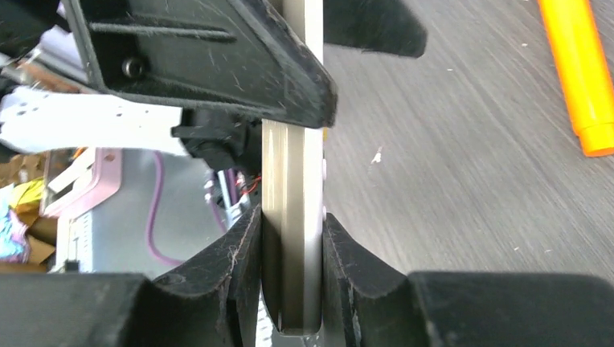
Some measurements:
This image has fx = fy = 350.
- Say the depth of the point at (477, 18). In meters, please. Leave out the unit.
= 0.397
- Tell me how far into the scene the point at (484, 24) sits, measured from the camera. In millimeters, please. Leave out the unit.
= 391
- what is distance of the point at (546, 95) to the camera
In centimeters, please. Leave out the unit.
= 33.7
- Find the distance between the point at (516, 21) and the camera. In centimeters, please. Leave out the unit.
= 37.3
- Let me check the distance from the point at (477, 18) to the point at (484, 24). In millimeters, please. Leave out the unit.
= 11
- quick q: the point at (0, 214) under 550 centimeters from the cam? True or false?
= True
